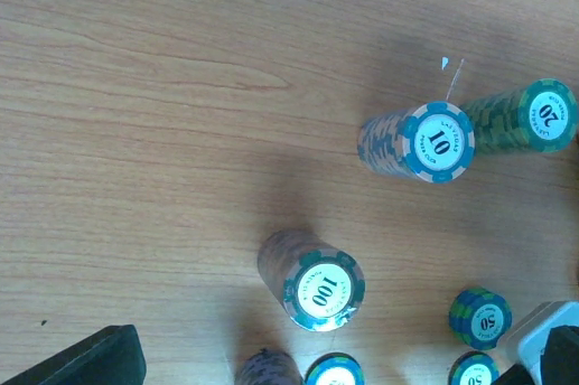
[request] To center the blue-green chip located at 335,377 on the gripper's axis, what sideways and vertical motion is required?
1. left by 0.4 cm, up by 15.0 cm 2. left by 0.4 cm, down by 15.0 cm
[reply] 2
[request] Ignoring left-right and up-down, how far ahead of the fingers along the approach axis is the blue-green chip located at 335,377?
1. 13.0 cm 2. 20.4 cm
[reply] 1
